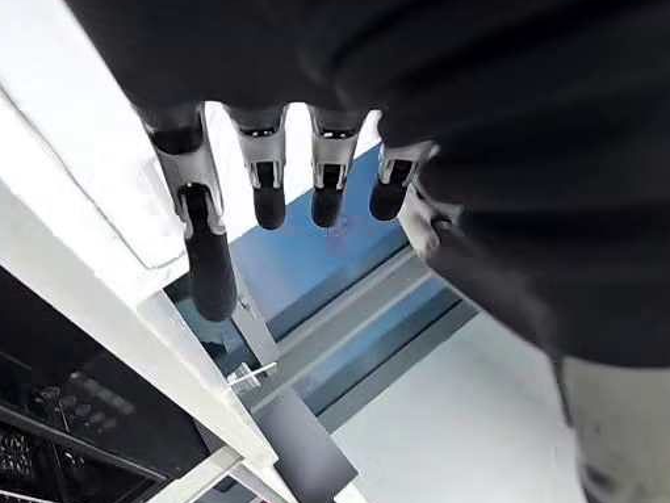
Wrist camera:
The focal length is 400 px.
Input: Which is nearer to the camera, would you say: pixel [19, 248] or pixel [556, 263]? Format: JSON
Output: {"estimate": "pixel [556, 263]"}
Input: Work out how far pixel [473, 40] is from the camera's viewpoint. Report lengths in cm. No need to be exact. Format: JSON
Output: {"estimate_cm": 5}
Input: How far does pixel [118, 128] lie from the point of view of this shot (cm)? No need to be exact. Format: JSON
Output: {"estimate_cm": 73}
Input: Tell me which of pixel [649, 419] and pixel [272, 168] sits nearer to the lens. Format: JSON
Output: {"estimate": "pixel [649, 419]"}
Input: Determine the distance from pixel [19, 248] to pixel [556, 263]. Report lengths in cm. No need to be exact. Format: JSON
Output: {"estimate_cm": 26}
